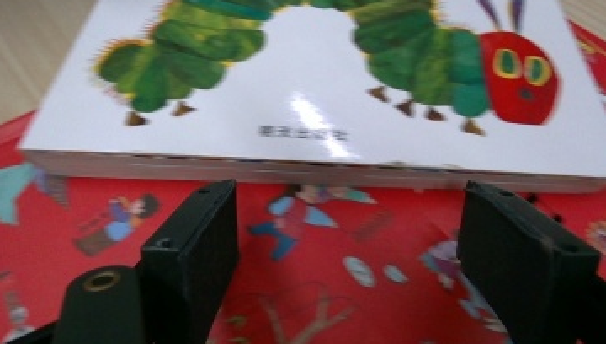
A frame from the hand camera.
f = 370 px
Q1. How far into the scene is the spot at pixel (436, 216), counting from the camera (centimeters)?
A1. 11.0

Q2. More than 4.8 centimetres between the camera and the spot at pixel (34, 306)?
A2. Yes.

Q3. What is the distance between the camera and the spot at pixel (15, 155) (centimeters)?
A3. 12.5

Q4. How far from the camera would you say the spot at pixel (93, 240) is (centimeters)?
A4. 10.9

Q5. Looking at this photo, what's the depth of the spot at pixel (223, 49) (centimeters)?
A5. 12.7

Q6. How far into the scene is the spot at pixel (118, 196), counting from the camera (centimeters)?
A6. 11.6

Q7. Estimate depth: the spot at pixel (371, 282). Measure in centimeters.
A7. 10.1

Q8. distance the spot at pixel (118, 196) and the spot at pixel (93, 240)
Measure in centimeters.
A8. 1.5

